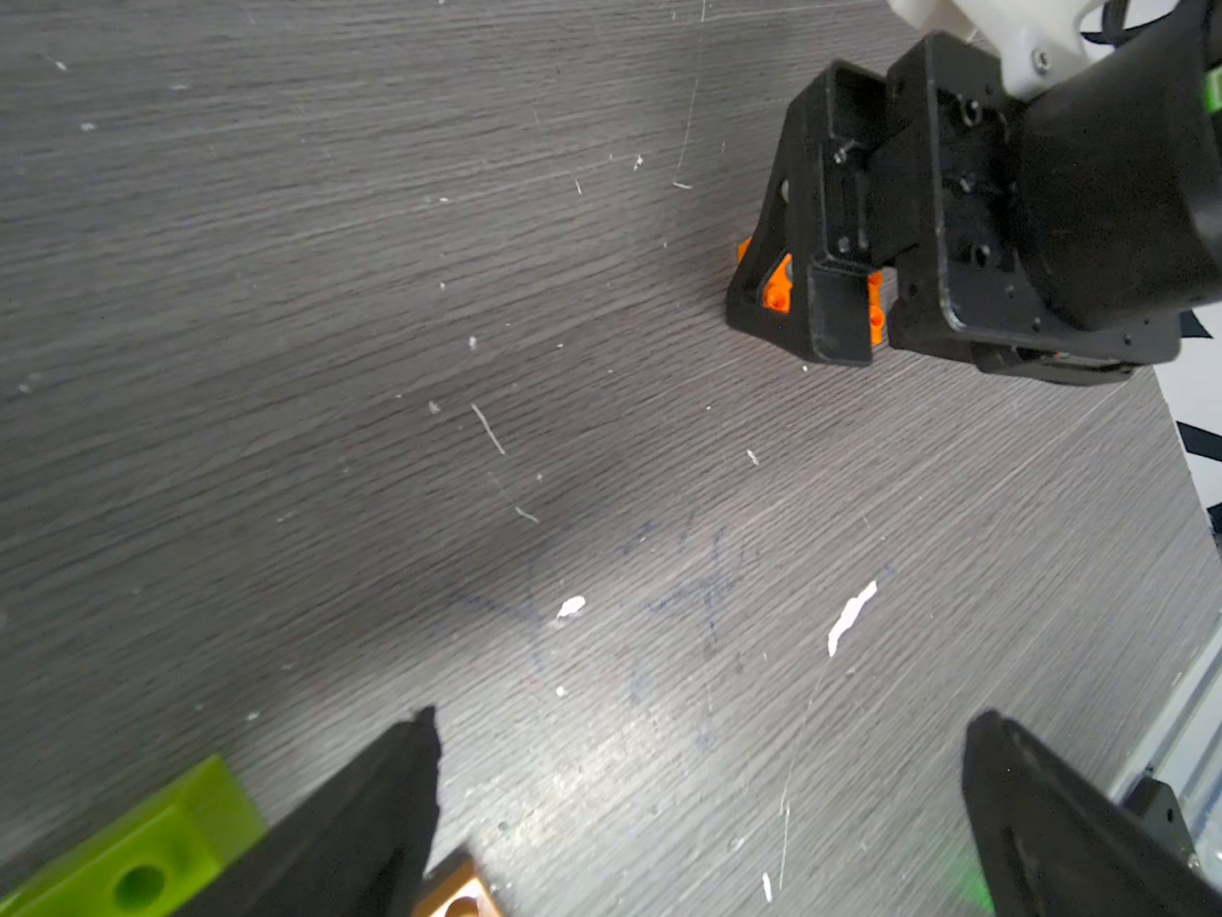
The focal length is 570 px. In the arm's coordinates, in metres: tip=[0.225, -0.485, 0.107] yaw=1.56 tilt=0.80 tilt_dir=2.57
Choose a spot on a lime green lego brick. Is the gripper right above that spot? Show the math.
Lime green lego brick: pixel (136, 871)
Where the gripper would land: (551, 667)
Offset right in the image ~ -0.083 m
Offset up in the image ~ -0.021 m
Image right, in the arm's axes = (cos(yaw), sin(yaw)) = (cos(1.56), sin(1.56)) = (0.011, 1.000)
Image up, in the arm's axes = (-sin(yaw), cos(yaw)) = (-1.000, 0.011)
Move = offset right * image right + offset up * image up = -0.083 * (0.011, 1.000) + (-0.021) * (-1.000, 0.011) = (0.020, -0.083) m
Goal = tip + move = (0.225, -0.485) + (0.020, -0.083) = (0.245, -0.568) m
Length of the move = sqrt(0.020**2 + (-0.083)**2) = 0.085 m
Lined up (within 0.02 m)? 0.085 >= 0.02, so no
